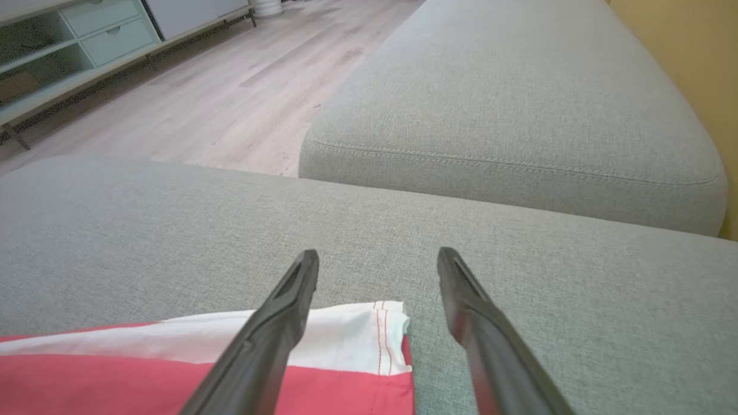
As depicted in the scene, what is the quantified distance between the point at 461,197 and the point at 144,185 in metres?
0.365

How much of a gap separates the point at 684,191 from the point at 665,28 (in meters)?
0.498

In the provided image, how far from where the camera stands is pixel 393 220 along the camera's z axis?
0.795 ft

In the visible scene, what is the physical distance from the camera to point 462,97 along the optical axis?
416mm

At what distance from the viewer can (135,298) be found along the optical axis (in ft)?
0.649

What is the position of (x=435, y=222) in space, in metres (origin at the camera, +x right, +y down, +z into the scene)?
(0.054, 0.012, 0.239)

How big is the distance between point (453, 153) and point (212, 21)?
2.603m

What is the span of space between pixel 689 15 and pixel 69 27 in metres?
2.368

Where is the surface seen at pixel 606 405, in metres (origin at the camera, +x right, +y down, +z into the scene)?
(0.112, 0.093, 0.125)

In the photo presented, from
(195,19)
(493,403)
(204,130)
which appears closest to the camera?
(493,403)

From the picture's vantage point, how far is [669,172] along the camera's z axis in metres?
0.305

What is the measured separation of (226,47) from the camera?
227.2 cm

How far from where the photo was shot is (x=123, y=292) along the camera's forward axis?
203 millimetres

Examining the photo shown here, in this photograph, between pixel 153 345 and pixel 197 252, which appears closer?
pixel 153 345

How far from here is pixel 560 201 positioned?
1.085ft

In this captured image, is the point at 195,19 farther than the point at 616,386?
Yes

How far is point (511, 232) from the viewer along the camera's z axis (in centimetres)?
22.4

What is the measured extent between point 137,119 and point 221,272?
172.0 cm

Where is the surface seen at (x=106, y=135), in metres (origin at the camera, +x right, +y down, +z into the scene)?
(-1.244, -0.343, 1.408)

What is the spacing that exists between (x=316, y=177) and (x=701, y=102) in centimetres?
57.8

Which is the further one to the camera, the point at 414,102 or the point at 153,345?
the point at 414,102

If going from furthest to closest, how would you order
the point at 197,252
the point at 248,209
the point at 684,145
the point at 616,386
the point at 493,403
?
the point at 684,145, the point at 248,209, the point at 197,252, the point at 616,386, the point at 493,403

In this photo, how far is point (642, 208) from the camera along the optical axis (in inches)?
12.15
